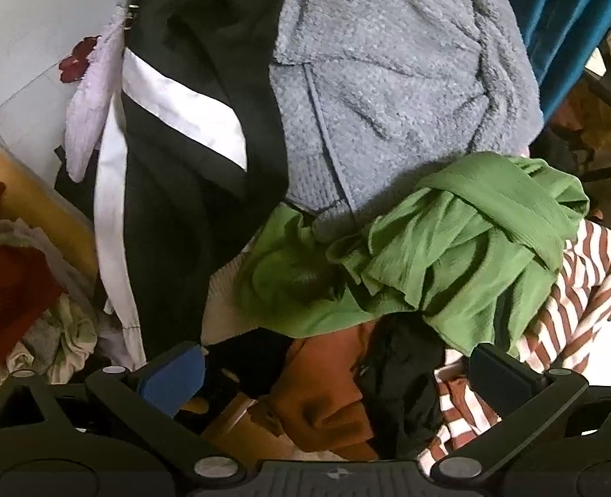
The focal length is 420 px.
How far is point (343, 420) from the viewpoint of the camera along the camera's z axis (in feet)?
1.28

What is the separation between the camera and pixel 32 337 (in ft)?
1.14

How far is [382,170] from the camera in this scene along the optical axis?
38.9cm

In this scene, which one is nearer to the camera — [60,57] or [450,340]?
[450,340]

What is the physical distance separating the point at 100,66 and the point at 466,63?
0.41 m

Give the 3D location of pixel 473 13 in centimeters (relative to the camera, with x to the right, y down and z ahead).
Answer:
(18.6, -26.7, 39.2)

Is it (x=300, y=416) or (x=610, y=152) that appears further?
(x=610, y=152)

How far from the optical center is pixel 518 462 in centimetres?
5.5

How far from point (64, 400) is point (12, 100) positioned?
172.1 cm

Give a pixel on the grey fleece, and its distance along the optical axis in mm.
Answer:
[391,60], 346 mm

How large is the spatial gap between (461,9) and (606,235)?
37.6 centimetres

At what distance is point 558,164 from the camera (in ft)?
1.59

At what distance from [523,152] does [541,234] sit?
19.5 cm

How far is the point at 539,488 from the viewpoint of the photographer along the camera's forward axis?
0.155ft

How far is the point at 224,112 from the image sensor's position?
0.33 meters

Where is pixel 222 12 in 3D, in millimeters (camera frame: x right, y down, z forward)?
(-76, -207, 322)

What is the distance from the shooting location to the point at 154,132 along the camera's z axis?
0.34m
